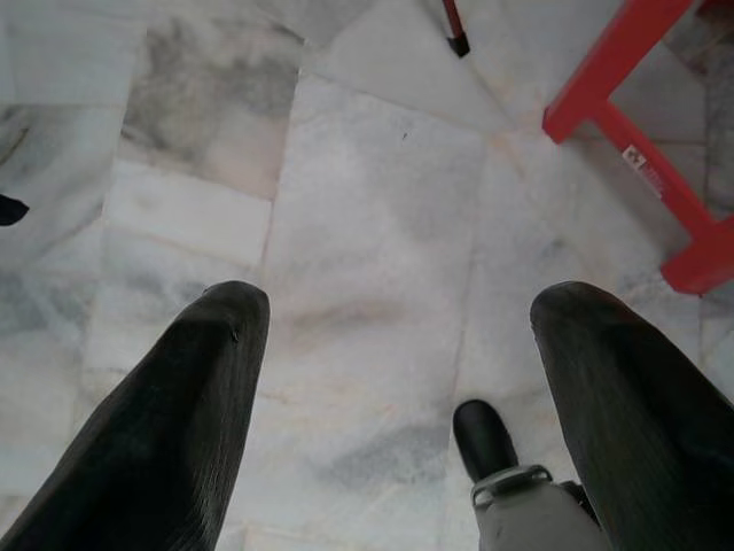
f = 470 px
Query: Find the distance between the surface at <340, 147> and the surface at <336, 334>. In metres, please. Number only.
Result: 0.301
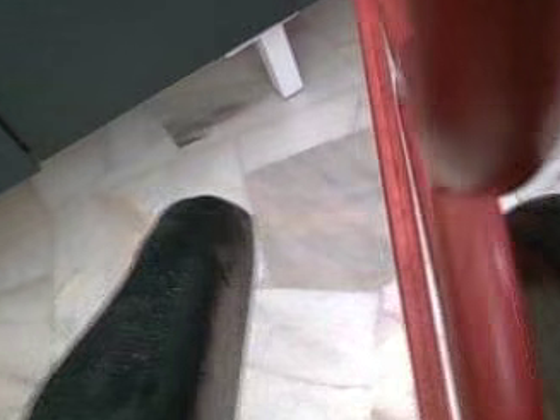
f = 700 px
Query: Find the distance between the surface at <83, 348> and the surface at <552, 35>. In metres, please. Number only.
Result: 0.052
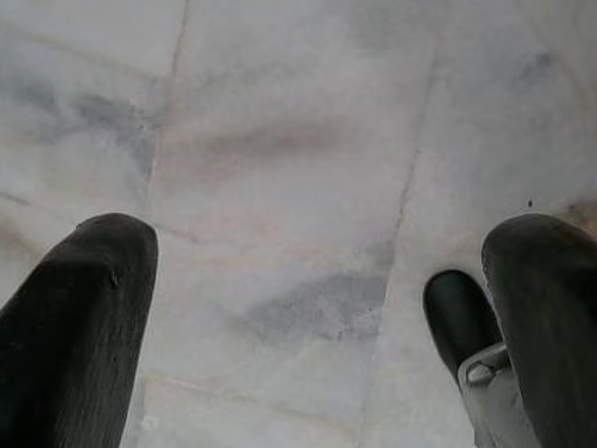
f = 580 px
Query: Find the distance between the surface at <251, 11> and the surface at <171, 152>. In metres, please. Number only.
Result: 0.205
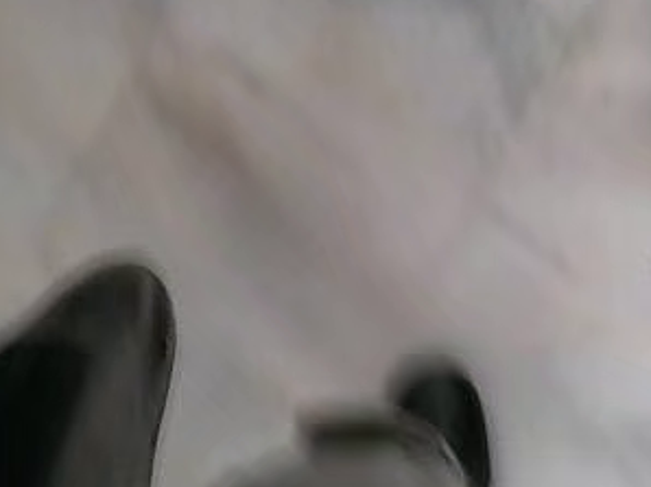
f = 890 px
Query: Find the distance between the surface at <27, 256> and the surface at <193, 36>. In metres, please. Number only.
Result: 0.228
